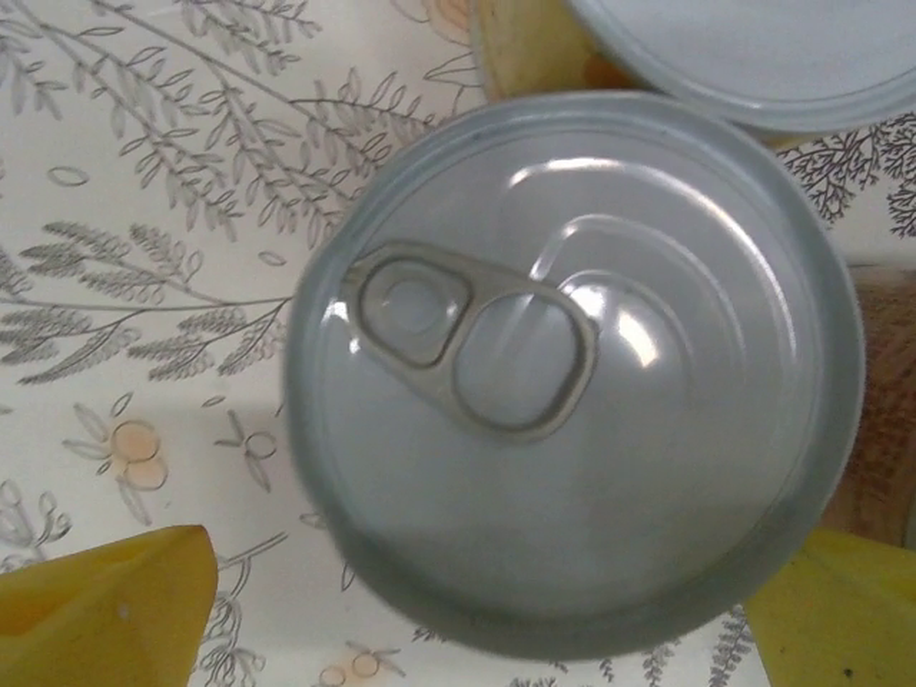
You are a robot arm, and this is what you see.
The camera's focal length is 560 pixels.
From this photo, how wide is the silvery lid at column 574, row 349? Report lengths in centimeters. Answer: 7.2 centimeters.
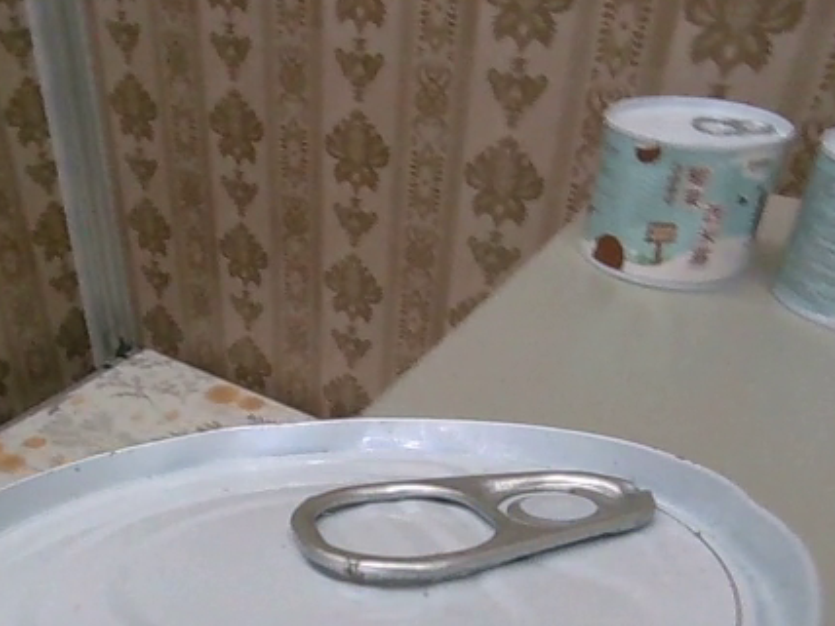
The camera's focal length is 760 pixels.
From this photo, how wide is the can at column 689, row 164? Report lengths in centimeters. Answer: 6.8 centimeters.
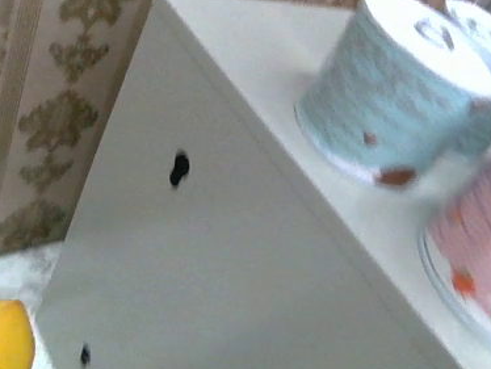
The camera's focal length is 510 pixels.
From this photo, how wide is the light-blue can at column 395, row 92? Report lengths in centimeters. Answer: 6.2 centimeters.
